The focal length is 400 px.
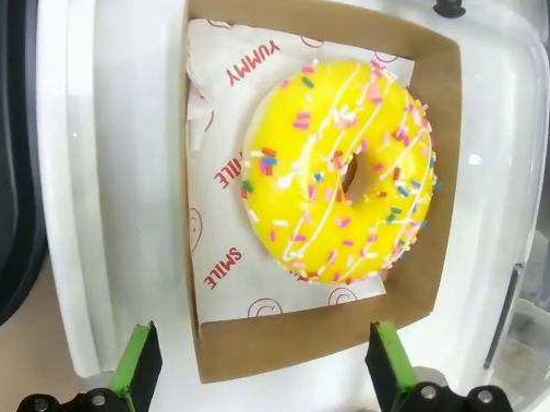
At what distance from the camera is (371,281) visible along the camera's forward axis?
0.682 feet

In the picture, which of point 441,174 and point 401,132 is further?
point 441,174

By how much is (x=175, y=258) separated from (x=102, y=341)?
0.046 m

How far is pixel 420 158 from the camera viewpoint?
0.529 feet

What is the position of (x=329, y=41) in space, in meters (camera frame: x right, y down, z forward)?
(0.025, -0.073, 0.164)

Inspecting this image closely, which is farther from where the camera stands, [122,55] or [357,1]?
[357,1]

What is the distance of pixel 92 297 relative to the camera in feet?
0.424

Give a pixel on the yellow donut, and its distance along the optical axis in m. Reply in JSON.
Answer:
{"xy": [339, 171], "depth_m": 0.144}

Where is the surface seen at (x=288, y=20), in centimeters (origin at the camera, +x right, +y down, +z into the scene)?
(0.6, -7.3, 14.4)

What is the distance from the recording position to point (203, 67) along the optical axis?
143mm

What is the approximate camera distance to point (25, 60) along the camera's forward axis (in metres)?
0.116

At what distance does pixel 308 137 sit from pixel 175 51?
6.0 cm

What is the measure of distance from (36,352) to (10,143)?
3.68 inches

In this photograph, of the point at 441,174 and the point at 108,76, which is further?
the point at 441,174

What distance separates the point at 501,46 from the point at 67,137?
26.2 cm

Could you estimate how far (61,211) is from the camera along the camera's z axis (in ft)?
0.380

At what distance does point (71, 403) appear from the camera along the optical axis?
92mm

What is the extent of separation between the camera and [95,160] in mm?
121
